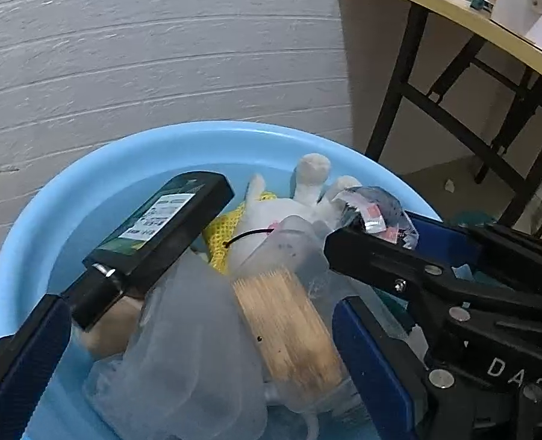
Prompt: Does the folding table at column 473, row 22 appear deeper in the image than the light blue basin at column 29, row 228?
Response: yes

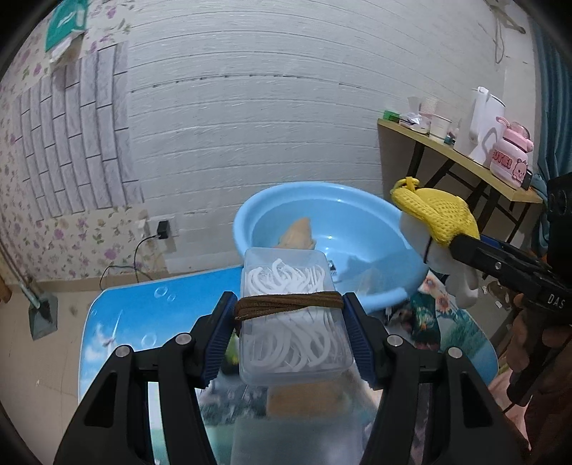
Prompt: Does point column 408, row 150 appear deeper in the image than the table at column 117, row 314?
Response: yes

